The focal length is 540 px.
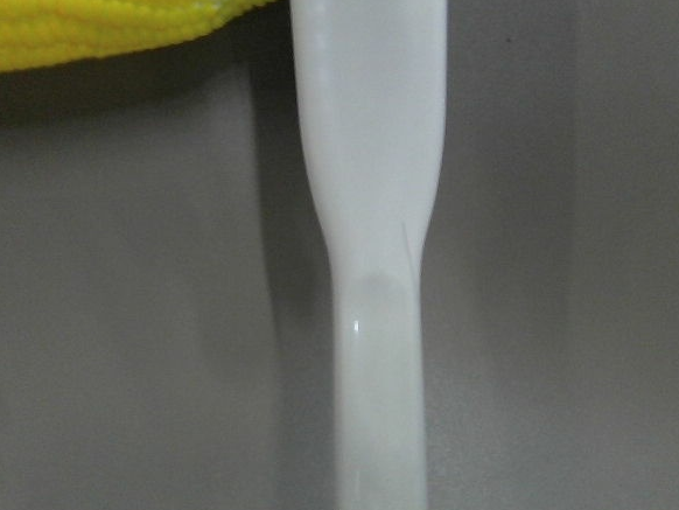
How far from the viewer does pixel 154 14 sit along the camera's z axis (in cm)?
15.2

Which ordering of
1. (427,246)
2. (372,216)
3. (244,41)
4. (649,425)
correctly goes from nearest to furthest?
1. (372,216)
2. (244,41)
3. (427,246)
4. (649,425)

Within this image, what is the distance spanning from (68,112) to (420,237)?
127mm

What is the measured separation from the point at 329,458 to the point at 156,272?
10.2cm

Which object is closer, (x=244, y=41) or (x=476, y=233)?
(x=244, y=41)

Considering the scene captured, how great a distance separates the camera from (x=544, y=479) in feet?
0.781

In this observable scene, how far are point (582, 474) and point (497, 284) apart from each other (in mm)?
101

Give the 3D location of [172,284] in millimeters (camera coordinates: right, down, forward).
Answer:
(-61, 11, 196)

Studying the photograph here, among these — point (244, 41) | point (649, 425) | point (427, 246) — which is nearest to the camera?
point (244, 41)

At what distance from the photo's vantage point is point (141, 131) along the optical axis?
18.4 cm

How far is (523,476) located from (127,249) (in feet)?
0.623

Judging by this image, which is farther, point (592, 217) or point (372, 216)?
point (592, 217)

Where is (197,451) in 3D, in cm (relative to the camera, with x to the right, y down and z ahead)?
(-5.6, 7.7, 21.2)

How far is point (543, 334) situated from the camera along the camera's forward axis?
8.75 inches

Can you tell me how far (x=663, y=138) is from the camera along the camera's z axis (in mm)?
211

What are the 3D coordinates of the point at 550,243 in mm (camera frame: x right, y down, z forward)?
(83, -5, 214)

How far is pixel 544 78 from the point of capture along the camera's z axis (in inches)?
7.82

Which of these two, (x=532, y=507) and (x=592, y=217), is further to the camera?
(x=532, y=507)

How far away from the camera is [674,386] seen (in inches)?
9.35

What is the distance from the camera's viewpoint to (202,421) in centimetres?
21.0

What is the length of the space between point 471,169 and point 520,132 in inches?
0.90

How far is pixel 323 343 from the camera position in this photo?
21.0 centimetres

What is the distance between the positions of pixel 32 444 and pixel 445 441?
16.2cm
